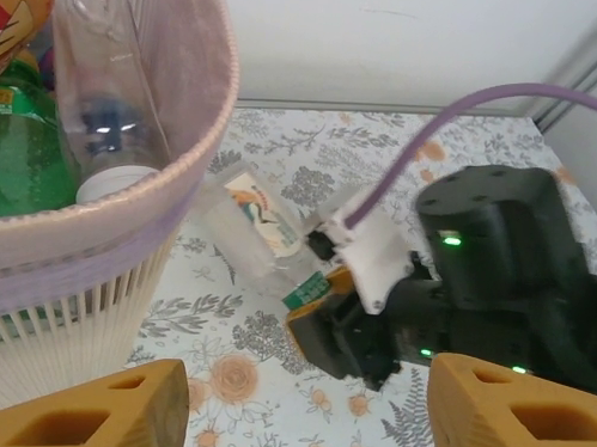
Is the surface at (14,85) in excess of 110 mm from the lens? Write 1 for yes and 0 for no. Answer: 1
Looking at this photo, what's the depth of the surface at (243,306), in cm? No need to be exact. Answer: 45 cm
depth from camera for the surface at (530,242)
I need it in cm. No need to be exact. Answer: 22 cm
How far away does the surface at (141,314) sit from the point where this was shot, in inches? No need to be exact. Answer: 11 in
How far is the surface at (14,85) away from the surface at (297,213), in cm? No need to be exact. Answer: 34 cm
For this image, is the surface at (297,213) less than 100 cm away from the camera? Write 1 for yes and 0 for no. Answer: 1
